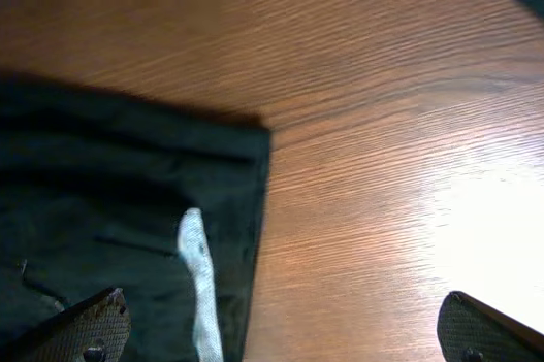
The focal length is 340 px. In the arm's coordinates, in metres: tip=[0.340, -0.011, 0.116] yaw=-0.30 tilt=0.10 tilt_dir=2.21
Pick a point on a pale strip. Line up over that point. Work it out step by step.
Pale strip: pixel (198, 278)
Where the gripper would land: (300, 167)
Offset right in the picture: about -0.076 m
Offset up in the picture: about -0.092 m
Picture right, in the arm's axes = (cos(yaw), sin(yaw)) = (cos(-0.30), sin(-0.30)) = (0.955, -0.296)
Picture up, in the arm's axes = (-sin(yaw), cos(yaw)) = (0.296, 0.955)
Move = offset right * picture right + offset up * picture up = -0.076 * (0.955, -0.296) + (-0.092) * (0.296, 0.955) = (-0.100, -0.065) m
New position = tip + move = (0.340, -0.011) + (-0.100, -0.065) = (0.240, -0.076) m
Length of the move = sqrt((-0.100)^2 + (-0.065)^2) = 0.119 m
Lined up before the move (within 0.02 m)? 0.119 >= 0.02, so no
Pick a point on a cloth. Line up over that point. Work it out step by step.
Cloth: pixel (100, 206)
Where the gripper would land: (300, 167)
Offset right in the picture: about -0.141 m
Offset up in the picture: about -0.033 m
Picture right, in the arm's axes = (cos(yaw), sin(yaw)) = (cos(-0.30), sin(-0.30)) = (0.955, -0.296)
Picture up, in the arm's axes = (-sin(yaw), cos(yaw)) = (0.296, 0.955)
Move = offset right * picture right + offset up * picture up = -0.141 * (0.955, -0.296) + (-0.033) * (0.296, 0.955) = (-0.144, 0.010) m
New position = tip + move = (0.340, -0.011) + (-0.144, 0.010) = (0.196, -0.001) m
Length of the move = sqrt((-0.144)^2 + 0.010^2) = 0.144 m
Lined up before the move (within 0.02 m)? 0.144 >= 0.02, so no
